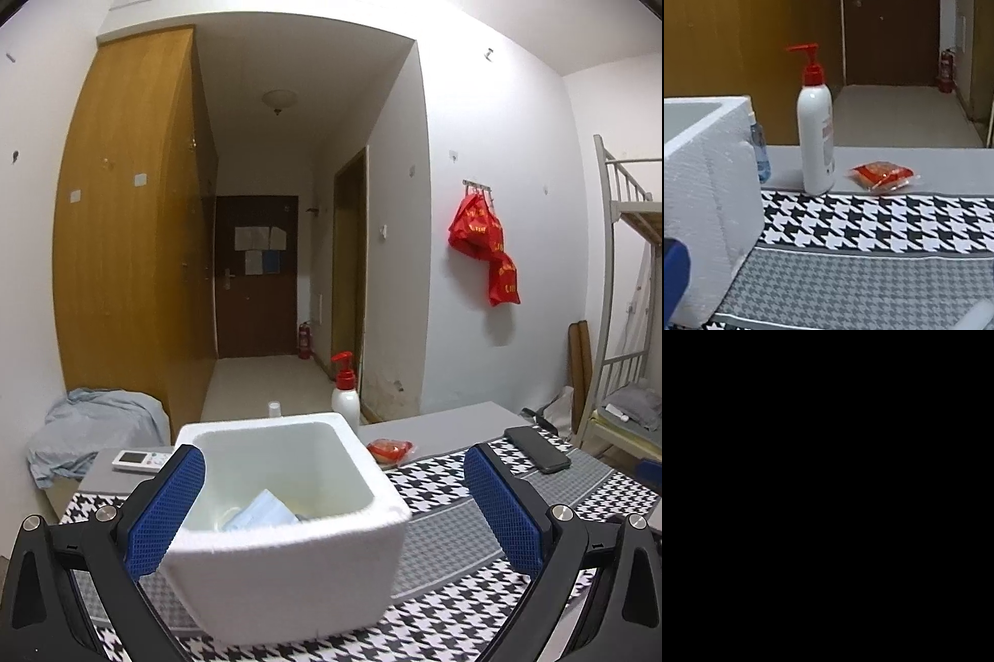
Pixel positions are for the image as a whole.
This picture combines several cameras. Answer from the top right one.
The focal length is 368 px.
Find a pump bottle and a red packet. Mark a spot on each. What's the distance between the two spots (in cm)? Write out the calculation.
Pump bottle: at (815, 136), depth ~ 46.8 cm
Red packet: at (882, 175), depth ~ 49.6 cm
Gap in the image plane ~ 10.4 cm
Depth gap = 49.6 - 46.8 = 2.8 cm
Straight-line distance = sqrt(gap in the image plane**2 + depth gap**2) = sqrt(10.4**2 + 2.8**2) = 10.8 cm
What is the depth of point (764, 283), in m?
0.340
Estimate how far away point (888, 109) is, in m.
3.276
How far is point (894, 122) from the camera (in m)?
2.974
